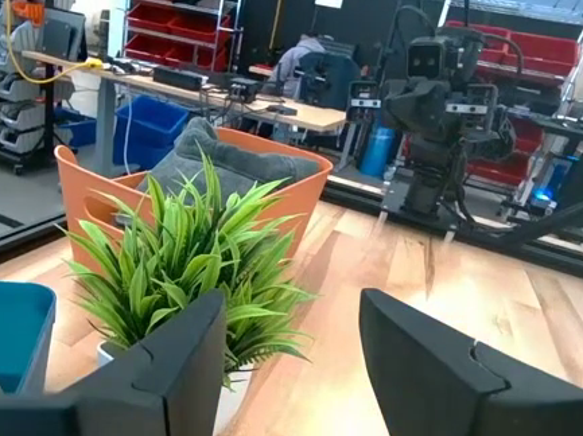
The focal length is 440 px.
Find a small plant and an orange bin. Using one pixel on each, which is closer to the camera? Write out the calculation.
Small plant: at (208, 249), depth ≈ 20.9 cm
Orange bin: at (88, 206), depth ≈ 34.5 cm
Compare the depths: 20.9 < 34.5
Answer: small plant
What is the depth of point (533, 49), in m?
3.763
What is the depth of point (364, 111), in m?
0.607
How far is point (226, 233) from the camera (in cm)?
20.2
